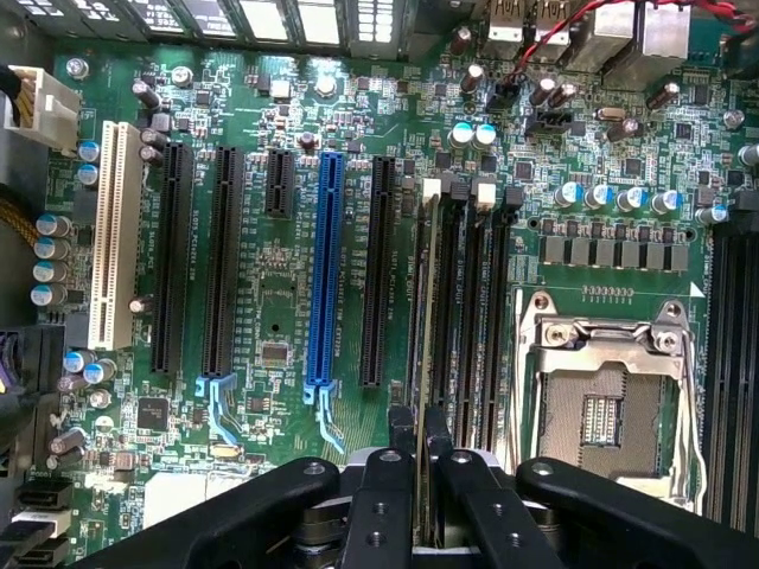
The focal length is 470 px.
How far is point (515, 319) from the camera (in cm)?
18.8
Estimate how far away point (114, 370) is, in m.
0.186
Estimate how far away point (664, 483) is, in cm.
18.8
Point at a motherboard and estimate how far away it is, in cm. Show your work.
Location: (314, 243)
Edge pixels: (36, 301), (709, 278)
Span in pixels = √((709 − 36)² + (301 − 278)²) = 673 px
Physical span ≈ 27.0 cm
Distance = focal length × physical span / span in pixels = 470 × 27.0 / 673 = 18.9 cm
